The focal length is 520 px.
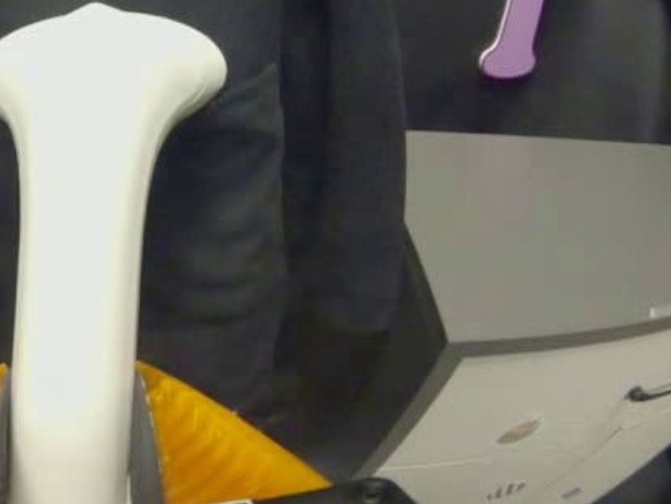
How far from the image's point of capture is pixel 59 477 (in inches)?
3.99

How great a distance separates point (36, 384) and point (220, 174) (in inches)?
6.46

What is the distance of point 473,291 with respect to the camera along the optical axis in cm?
31.3

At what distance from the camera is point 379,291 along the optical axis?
313mm

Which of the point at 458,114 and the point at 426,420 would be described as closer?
the point at 426,420

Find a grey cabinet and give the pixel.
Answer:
(584, 286)

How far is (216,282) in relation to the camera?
27.4 centimetres

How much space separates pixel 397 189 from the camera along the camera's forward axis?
0.934 feet

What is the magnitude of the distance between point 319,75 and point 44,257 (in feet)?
0.654

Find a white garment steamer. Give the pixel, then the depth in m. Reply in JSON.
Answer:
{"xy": [88, 220], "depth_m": 0.125}

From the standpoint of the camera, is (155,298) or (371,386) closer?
(155,298)

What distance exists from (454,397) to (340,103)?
20.8 centimetres

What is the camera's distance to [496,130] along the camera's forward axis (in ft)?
2.823

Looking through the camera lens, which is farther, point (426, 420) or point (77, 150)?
point (426, 420)

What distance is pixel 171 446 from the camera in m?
0.106

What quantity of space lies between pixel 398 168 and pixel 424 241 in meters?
0.096

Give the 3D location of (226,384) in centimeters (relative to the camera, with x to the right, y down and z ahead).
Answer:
(-5.9, 9.3, 30.9)

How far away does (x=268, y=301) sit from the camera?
0.972ft

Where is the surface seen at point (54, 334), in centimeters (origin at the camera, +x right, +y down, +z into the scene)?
(-6.6, 2.5, 11.4)
